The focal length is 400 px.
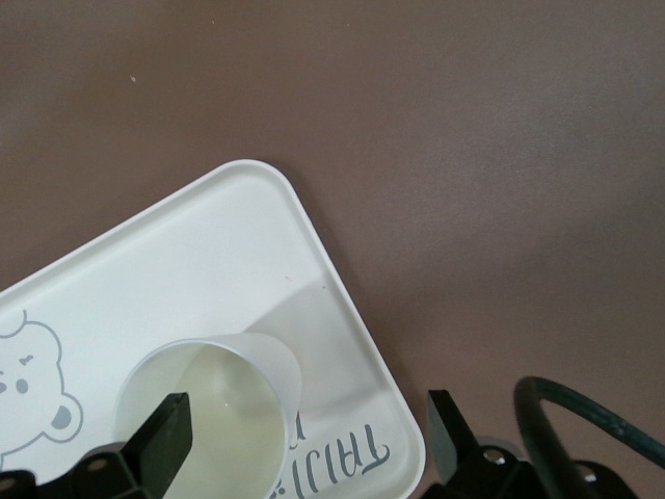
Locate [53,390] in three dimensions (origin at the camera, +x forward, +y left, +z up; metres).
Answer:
(0.262, 0.185, -0.092)

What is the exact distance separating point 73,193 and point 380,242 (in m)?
0.21

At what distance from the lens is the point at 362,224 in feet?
0.81

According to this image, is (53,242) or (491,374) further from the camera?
(53,242)

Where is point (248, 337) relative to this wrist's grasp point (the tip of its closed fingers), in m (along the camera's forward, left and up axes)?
(0.060, 0.037, 0.012)

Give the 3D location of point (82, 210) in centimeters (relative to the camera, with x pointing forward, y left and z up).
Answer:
(26.5, 16.8, 2.7)

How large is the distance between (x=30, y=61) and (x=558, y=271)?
369 millimetres

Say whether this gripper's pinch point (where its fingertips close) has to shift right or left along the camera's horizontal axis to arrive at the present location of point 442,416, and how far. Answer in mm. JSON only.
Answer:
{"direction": "right", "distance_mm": 45}

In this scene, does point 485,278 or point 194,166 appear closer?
point 485,278

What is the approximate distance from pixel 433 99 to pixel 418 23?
1.94 inches

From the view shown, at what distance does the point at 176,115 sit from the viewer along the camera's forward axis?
26.1 cm

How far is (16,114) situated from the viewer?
0.892ft

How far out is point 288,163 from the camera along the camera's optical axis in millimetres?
253

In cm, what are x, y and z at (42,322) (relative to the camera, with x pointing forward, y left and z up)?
(26.4, 19.4, -4.7)

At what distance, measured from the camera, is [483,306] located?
0.780 feet

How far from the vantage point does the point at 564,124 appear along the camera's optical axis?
237 mm

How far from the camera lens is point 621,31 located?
0.772ft

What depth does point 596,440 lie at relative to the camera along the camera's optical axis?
0.23 m

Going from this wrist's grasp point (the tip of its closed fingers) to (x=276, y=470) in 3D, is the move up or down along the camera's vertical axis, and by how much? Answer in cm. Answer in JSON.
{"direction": "down", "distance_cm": 4.4}

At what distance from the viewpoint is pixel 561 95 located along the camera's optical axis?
0.24 m

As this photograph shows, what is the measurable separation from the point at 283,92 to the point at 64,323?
0.21 meters

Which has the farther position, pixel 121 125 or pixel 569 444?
pixel 121 125

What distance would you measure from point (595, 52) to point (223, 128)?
0.23 m

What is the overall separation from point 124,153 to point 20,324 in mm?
134

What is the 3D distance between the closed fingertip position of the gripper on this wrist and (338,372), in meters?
0.08
